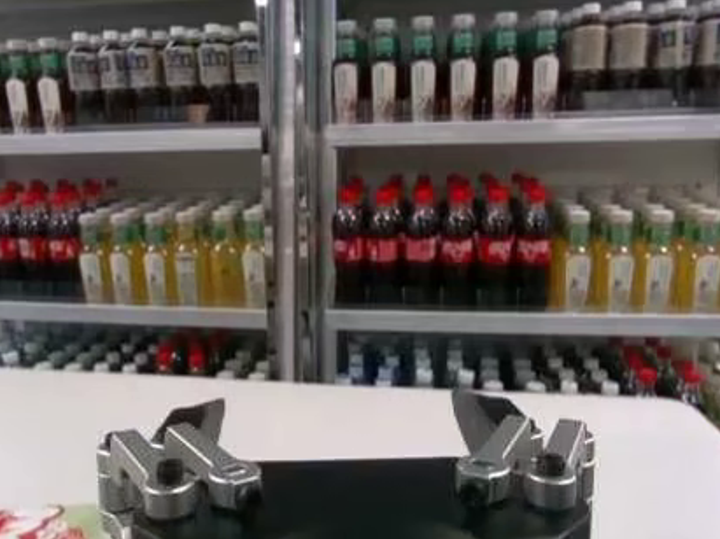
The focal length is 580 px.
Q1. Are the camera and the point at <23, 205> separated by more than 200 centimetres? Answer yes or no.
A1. no

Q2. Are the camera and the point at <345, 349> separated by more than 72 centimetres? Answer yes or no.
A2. yes

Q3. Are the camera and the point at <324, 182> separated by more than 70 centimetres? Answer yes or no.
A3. yes

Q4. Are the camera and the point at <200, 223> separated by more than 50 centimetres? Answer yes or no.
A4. yes

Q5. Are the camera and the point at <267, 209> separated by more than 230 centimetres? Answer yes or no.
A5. no

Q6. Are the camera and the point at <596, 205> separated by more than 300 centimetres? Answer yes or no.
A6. no

